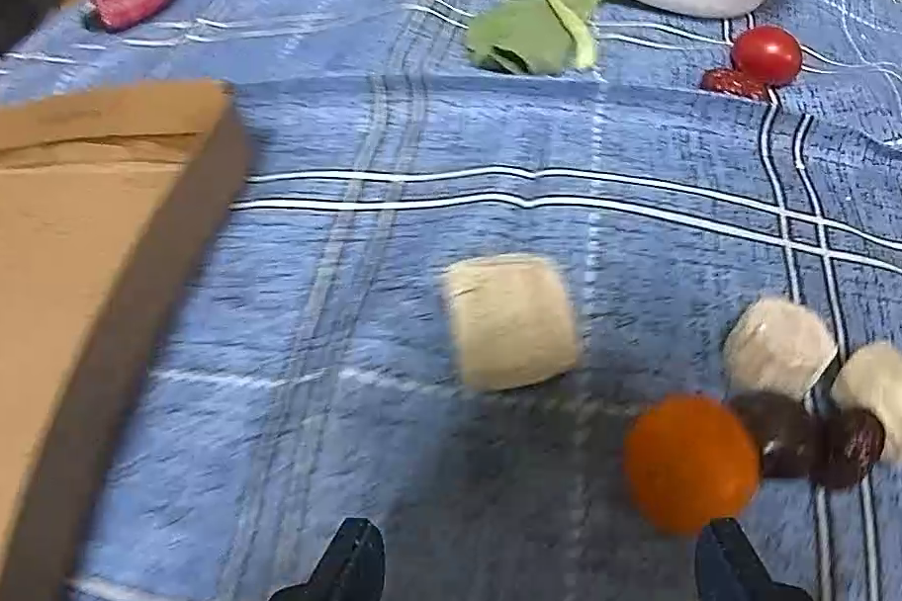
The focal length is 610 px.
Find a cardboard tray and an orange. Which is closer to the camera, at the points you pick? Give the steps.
Cardboard tray: pixel (25, 254), depth ≈ 18.4 cm
Orange: pixel (689, 460), depth ≈ 13.1 cm
Depths: 13.1 < 18.4
Closer: orange
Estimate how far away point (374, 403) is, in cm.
16.1
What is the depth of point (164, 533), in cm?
14.0
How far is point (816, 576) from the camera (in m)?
0.143
